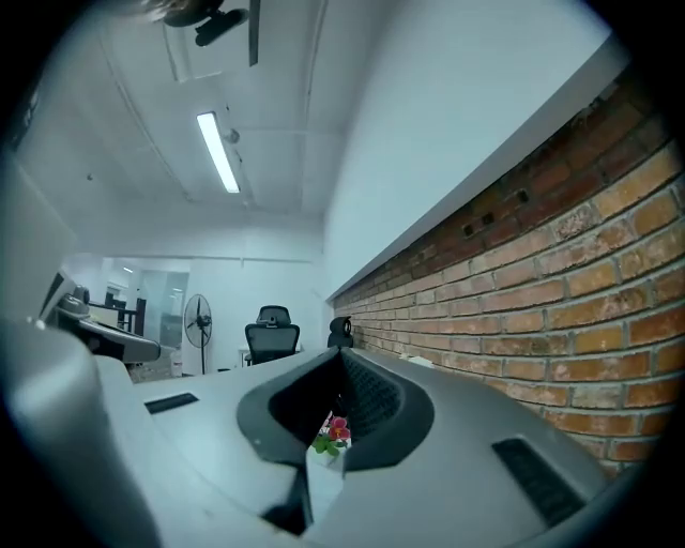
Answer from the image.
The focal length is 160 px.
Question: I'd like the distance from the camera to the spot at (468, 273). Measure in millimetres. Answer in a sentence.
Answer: The camera is separated from the spot at (468, 273) by 429 millimetres.

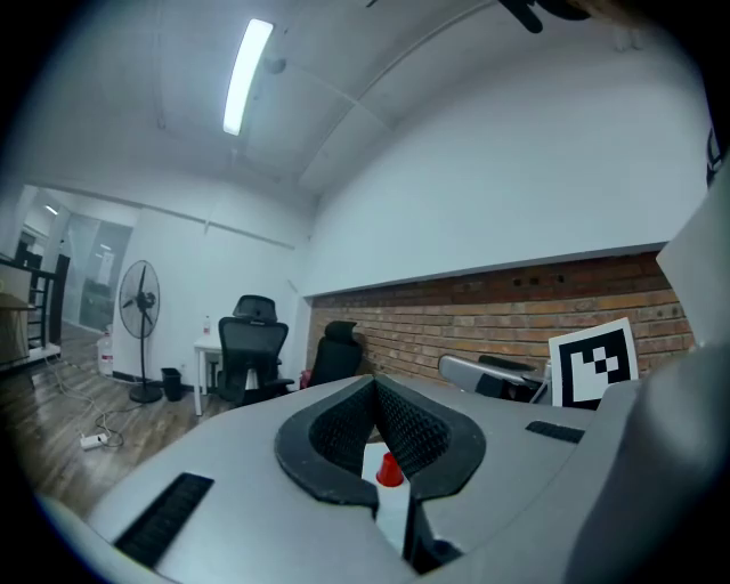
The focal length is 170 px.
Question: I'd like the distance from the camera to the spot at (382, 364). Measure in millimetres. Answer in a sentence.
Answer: The camera is separated from the spot at (382, 364) by 1169 millimetres.

